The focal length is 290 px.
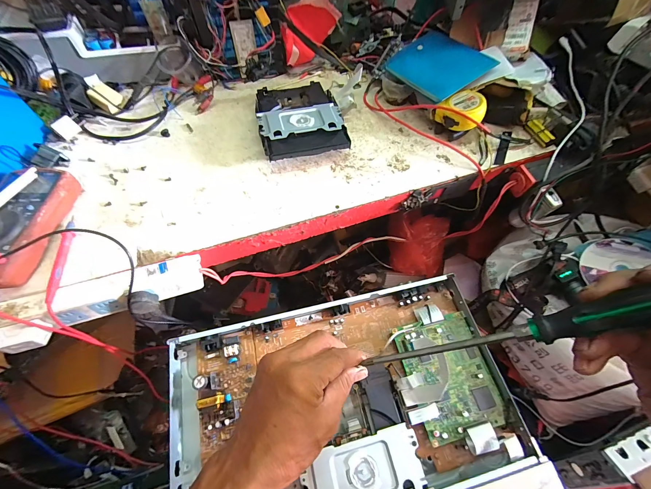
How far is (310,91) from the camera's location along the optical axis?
522mm

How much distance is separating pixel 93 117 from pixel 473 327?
0.716m

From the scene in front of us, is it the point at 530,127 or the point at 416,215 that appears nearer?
the point at 530,127

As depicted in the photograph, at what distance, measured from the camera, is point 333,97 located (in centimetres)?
50.5

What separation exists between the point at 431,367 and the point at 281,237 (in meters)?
0.275

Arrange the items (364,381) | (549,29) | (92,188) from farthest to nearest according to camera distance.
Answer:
(549,29) > (92,188) > (364,381)

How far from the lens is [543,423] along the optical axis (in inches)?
24.88

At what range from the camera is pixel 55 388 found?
54.3 cm

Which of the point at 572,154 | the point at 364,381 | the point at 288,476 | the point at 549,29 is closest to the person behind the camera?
the point at 288,476

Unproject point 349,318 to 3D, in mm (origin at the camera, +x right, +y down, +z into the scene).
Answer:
(36, 110, 429)

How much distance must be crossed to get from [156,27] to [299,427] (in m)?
0.617

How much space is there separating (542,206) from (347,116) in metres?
0.379

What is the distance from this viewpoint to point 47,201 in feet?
1.208

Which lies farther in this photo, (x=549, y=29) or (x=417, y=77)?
(x=549, y=29)

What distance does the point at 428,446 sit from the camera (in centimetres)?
35.9

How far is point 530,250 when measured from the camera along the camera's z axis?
559mm

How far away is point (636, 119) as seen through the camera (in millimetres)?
508

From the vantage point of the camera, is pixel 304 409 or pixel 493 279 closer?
pixel 304 409

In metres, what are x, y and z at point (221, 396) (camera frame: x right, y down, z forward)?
(-0.126, 0.185, 0.351)

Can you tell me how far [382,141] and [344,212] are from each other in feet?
0.546

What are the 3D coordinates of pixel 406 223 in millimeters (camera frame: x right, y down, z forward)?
(186, -49, 661)

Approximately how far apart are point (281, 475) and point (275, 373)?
0.240ft

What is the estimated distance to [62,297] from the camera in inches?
13.34
